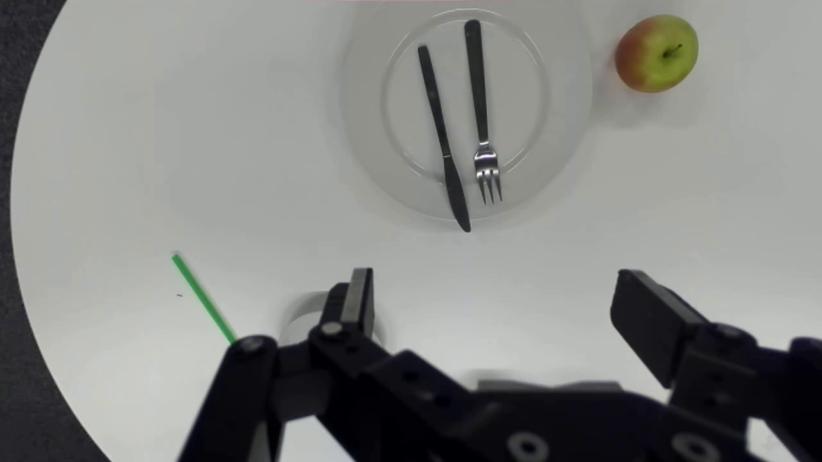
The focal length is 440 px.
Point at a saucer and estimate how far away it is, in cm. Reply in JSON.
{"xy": [297, 325], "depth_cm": 57.8}
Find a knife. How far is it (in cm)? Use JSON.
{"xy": [440, 122], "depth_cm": 47.2}
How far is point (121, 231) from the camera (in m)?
0.554
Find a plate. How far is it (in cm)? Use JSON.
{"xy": [364, 109], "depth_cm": 46.9}
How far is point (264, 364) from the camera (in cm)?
10.2
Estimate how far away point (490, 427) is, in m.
0.075
